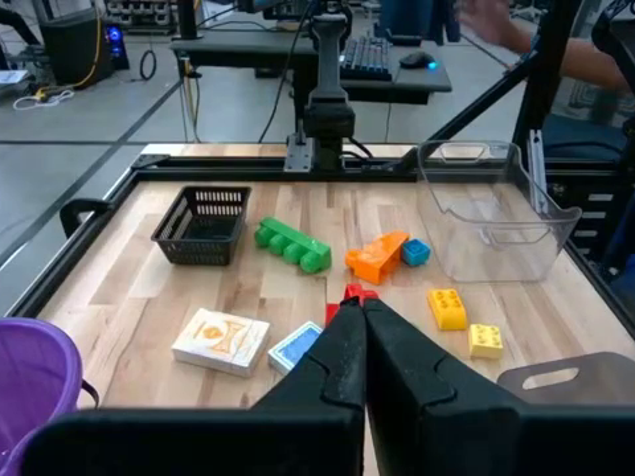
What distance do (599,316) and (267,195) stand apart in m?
0.540

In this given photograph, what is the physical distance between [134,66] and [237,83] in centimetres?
158.1

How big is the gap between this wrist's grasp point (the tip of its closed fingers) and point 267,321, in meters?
0.429

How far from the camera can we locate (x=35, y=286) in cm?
54.8

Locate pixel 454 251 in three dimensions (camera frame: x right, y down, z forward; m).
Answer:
(0.178, 0.018, 0.555)

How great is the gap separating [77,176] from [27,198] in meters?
0.329

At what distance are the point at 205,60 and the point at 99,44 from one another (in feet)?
13.356

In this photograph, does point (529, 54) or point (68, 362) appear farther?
point (529, 54)

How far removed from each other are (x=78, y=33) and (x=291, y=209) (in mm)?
4664

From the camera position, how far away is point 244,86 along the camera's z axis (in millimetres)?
4084

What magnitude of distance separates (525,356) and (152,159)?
749 millimetres

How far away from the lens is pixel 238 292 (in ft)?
1.856

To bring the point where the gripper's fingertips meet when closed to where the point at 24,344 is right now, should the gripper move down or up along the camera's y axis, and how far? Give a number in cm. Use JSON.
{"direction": "down", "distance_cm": 6.6}

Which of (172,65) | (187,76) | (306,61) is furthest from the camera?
(172,65)

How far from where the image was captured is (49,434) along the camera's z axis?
0.035m

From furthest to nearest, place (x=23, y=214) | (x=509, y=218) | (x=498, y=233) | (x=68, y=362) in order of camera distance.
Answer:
(x=23, y=214)
(x=509, y=218)
(x=498, y=233)
(x=68, y=362)

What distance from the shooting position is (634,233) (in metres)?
0.882

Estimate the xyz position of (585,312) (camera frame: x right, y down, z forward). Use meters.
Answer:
(0.337, 0.094, 0.530)

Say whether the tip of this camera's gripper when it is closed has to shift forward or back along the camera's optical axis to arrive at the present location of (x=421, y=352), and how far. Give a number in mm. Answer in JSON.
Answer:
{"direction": "back", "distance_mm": 34}

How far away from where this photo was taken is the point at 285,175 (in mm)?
818

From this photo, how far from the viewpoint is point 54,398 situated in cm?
36.0

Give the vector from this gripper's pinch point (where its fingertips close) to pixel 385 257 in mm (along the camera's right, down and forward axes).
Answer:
(81, 6, 470)

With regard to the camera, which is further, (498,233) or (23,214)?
(23,214)

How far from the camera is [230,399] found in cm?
43.3

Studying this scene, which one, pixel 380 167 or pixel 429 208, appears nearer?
pixel 429 208

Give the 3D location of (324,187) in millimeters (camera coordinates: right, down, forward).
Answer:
(14, -95, 805)

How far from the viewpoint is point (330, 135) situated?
2.544 feet
